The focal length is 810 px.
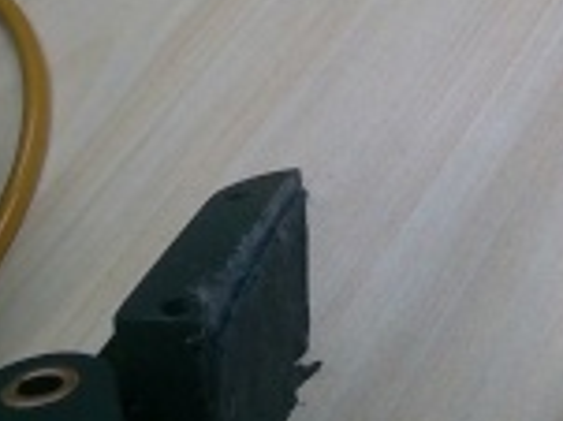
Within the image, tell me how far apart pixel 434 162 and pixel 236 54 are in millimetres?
57

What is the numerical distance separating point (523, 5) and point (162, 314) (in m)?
0.14

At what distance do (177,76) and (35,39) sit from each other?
0.124 ft

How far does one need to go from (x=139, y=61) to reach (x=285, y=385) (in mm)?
121

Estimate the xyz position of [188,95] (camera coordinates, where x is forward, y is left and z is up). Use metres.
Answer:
(0.190, 0.020, 0.026)

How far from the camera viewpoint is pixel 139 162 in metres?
0.18

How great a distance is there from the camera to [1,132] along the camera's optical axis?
0.19m

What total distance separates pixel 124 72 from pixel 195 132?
0.03 metres

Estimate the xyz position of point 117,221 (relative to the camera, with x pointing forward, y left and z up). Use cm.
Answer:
(17.5, 3.2, -0.2)

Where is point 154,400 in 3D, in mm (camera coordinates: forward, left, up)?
(75, 10, -16)

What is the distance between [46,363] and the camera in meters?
0.08

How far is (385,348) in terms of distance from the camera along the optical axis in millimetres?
146

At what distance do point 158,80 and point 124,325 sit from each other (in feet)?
0.42

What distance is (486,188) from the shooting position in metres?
0.16

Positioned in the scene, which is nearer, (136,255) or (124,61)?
(136,255)

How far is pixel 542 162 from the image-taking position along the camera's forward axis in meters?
0.16

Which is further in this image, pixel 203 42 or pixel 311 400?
pixel 203 42

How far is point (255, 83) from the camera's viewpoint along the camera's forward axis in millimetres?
187

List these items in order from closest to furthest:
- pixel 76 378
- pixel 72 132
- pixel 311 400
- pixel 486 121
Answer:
1. pixel 76 378
2. pixel 311 400
3. pixel 486 121
4. pixel 72 132

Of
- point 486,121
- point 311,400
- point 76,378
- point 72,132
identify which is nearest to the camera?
point 76,378

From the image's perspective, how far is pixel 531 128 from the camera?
164mm

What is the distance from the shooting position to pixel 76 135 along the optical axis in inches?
7.48

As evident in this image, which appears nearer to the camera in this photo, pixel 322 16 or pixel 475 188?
pixel 475 188
